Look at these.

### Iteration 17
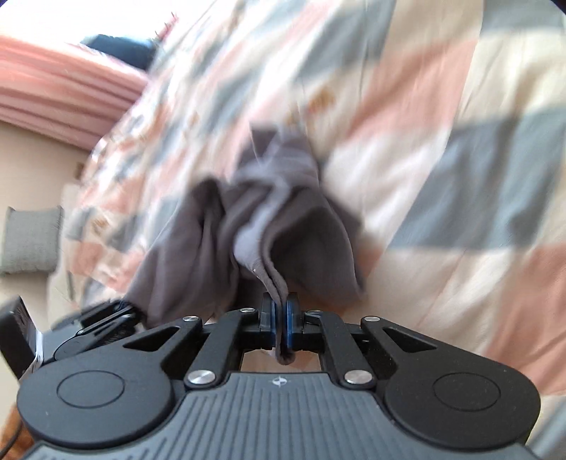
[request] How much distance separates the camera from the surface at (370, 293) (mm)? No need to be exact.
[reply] 209 millimeters

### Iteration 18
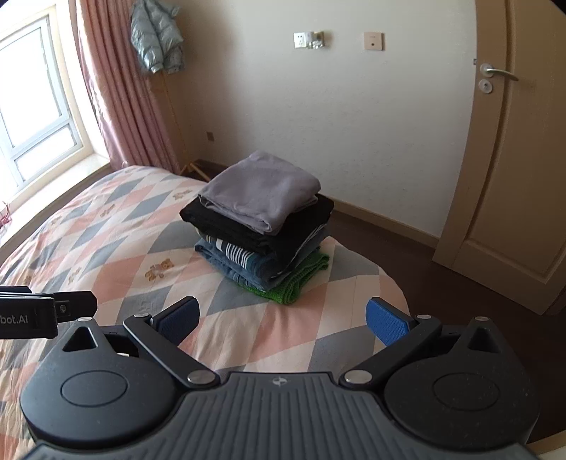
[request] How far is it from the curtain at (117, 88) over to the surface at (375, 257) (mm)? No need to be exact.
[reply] 2018 millimeters
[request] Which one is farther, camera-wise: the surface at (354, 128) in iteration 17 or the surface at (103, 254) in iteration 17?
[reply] The surface at (103, 254) in iteration 17
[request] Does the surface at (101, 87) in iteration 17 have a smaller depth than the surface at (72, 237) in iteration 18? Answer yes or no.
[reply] No
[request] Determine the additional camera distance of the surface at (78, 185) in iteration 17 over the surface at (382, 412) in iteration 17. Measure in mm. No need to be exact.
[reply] 1200 millimeters
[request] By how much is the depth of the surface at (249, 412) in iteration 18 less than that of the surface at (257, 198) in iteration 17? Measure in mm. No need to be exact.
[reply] 163 millimeters
